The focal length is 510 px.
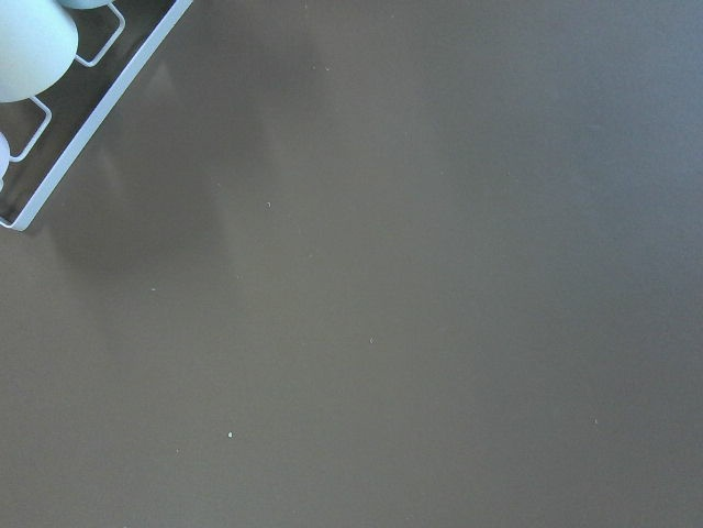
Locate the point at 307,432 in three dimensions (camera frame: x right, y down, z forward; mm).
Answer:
(-31, 116, 357)

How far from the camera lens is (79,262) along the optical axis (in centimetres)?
36.9

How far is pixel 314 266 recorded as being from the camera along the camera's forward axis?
36.8 cm

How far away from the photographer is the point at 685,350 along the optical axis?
1.189ft

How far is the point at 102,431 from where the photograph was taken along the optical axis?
35.7 centimetres

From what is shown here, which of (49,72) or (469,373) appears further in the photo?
(469,373)

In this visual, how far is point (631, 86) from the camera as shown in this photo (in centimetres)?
38.1

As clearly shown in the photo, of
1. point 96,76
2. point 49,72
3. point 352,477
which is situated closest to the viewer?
point 49,72

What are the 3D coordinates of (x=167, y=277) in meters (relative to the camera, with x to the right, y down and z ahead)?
(-0.133, 0.008, 0.367)

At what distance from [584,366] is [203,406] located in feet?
0.886

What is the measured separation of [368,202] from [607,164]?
0.586 ft

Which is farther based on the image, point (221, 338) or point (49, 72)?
point (221, 338)

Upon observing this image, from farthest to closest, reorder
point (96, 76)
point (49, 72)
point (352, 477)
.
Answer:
point (96, 76), point (352, 477), point (49, 72)

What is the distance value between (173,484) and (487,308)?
0.252m

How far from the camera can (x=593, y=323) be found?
0.364 metres

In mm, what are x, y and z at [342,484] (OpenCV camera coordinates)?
(-7, 150, 353)

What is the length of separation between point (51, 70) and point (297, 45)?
0.170m

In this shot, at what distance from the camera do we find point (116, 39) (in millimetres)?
382

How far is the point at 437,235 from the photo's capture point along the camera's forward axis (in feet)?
1.215

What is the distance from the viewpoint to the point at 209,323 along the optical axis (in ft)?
1.195

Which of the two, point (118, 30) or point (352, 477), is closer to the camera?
point (352, 477)

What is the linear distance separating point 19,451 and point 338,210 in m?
0.281

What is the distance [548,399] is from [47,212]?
38.4cm
